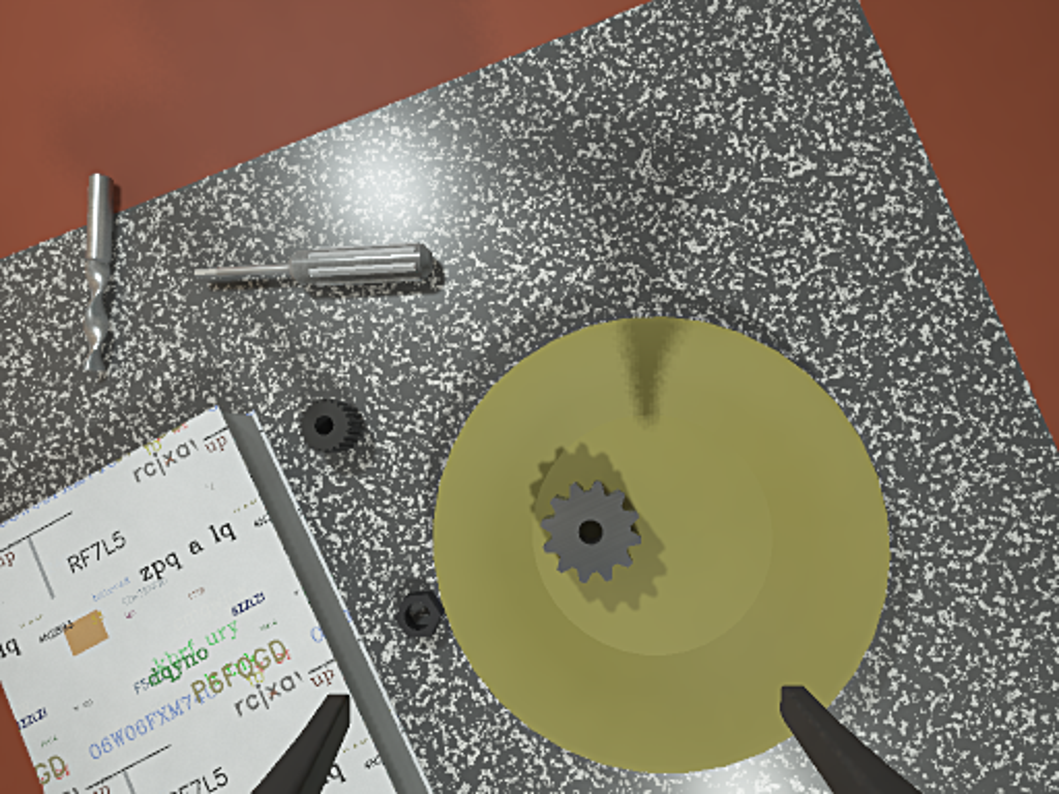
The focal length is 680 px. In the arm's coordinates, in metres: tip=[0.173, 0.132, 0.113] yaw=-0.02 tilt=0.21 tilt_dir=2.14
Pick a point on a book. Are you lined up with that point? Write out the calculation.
Book: pixel (185, 627)
Where the gripper would land: (579, 606)
Offset right in the picture ≈ -0.146 m
Offset up in the picture ≈ -0.004 m
Picture right, in the arm's axes = (cos(yaw), sin(yaw)) = (cos(-0.02), sin(-0.02)) = (1.000, -0.020)
Picture up, in the arm's axes = (-sin(yaw), cos(yaw)) = (0.020, 1.000)
Move = offset right · picture right + offset up · picture up = -0.146 · (1.000, -0.020) + (-0.004) · (0.020, 1.000) = (-0.146, -0.001) m
Goal = tip + move = (0.173, 0.132) + (-0.146, -0.001) = (0.027, 0.131) m
Length of the move = √((-0.146)² + (-0.001)²) = 0.146 m
Lined up (within 0.02 m)? 0.146 ≥ 0.02, so no
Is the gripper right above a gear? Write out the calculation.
Gear: pixel (590, 551)
Where the gripper would land: (579, 606)
Offset right in the picture ≈ 0.005 m
Offset up in the picture ≈ 0.024 m
Picture right, in the arm's axes = (cos(yaw), sin(yaw)) = (cos(-0.02), sin(-0.02)) = (1.000, -0.020)
Picture up, in the arm's axes = (-sin(yaw), cos(yaw)) = (0.020, 1.000)
Move = offset right · picture right + offset up · picture up = 0.005 · (1.000, -0.020) + 0.024 · (0.020, 1.000) = (0.005, 0.024) m
Goal = tip + move = (0.173, 0.132) + (0.005, 0.024) = (0.178, 0.156) m
Length of the move = √(0.005² + 0.024²) = 0.025 m
Lined up (within 0.02 m)? 0.025 ≥ 0.02, so no
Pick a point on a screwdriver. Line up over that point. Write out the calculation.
Screwdriver: pixel (344, 265)
Where the gripper would land: (579, 606)
Offset right in the picture ≈ -0.092 m
Offset up in the picture ≈ 0.135 m
Picture right, in the arm's axes = (cos(yaw), sin(yaw)) = (cos(-0.02), sin(-0.02)) = (1.000, -0.020)
Picture up, in the arm's axes = (-sin(yaw), cos(yaw)) = (0.020, 1.000)
Move = offset right · picture right + offset up · picture up = -0.092 · (1.000, -0.020) + 0.135 · (0.020, 1.000) = (-0.089, 0.137) m
Goal = tip + move = (0.173, 0.132) + (-0.089, 0.137) = (0.084, 0.269) m
Length of the move = √((-0.089)² + 0.137²) = 0.163 m
Lined up before moving (within 0.02 m)? 0.163 ≥ 0.02, so no
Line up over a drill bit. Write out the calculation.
Drill bit: pixel (98, 265)
Where the gripper would land: (579, 606)
Offset right in the picture ≈ -0.205 m
Offset up in the picture ≈ 0.142 m
Picture right, in the arm's axes = (cos(yaw), sin(yaw)) = (cos(-0.02), sin(-0.02)) = (1.000, -0.020)
Picture up, in the arm's axes = (-sin(yaw), cos(yaw)) = (0.020, 1.000)
Move = offset right · picture right + offset up · picture up = -0.205 · (1.000, -0.020) + 0.142 · (0.020, 1.000) = (-0.202, 0.146) m
Goal = tip + move = (0.173, 0.132) + (-0.202, 0.146) = (-0.029, 0.278) m
Length of the move = √((-0.202)² + 0.146²) = 0.249 m
Lined up before moving (within 0.02 m)? 0.249 ≥ 0.02, so no
